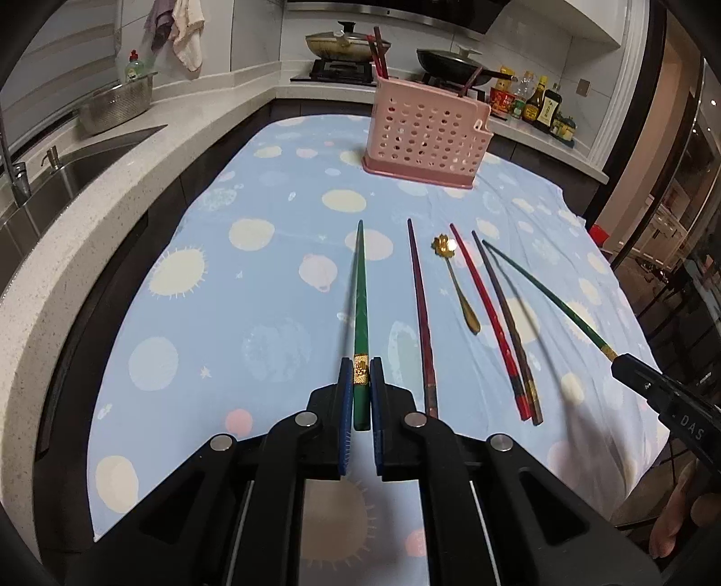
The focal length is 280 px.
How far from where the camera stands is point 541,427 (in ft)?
0.56

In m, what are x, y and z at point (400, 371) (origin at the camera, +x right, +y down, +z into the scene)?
(0.029, 0.057, 0.195)

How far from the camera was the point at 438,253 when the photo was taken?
0.28 meters

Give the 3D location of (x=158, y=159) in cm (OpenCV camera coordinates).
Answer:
(-25.2, -16.7, 24.9)

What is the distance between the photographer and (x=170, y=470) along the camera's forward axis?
120 millimetres

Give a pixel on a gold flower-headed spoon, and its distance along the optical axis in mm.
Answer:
[467,313], 236 mm

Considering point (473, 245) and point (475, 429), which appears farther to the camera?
point (473, 245)

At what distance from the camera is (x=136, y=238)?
230 millimetres

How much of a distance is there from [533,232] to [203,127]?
54.1cm

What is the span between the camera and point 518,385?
0.20m

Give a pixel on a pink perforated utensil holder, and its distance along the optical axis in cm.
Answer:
(426,134), 34.1 cm

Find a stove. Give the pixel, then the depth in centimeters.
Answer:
[342,72], 78.1 centimeters

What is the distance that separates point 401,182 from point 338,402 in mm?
359

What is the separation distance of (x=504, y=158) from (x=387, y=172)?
2.210 feet

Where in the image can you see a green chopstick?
(360, 297)

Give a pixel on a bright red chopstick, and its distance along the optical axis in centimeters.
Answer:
(497, 327), 22.9 centimeters

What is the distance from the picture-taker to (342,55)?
0.70 m

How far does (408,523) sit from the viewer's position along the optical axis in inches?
4.89

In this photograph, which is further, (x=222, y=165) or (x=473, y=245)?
(x=222, y=165)

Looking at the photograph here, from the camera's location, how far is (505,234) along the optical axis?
0.34 meters

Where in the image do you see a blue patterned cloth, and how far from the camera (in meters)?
(269, 293), 0.222 meters

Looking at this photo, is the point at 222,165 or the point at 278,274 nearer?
the point at 278,274

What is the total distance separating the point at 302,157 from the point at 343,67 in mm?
749
